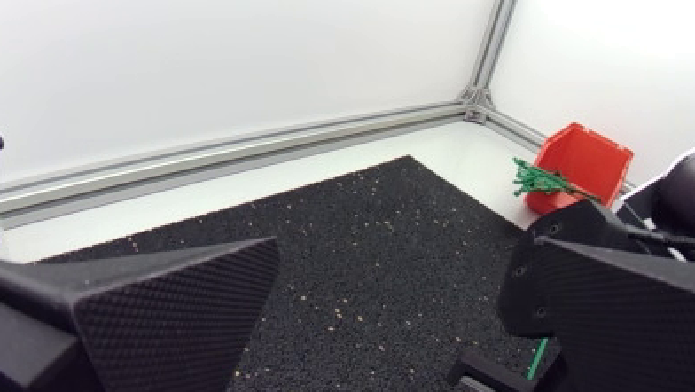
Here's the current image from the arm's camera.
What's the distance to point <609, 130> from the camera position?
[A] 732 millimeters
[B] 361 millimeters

A

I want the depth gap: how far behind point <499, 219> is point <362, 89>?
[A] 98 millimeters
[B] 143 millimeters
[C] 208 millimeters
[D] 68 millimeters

B

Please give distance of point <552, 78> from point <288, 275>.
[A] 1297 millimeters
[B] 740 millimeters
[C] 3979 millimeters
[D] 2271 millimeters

B

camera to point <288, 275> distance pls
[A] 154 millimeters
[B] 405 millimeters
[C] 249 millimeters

B

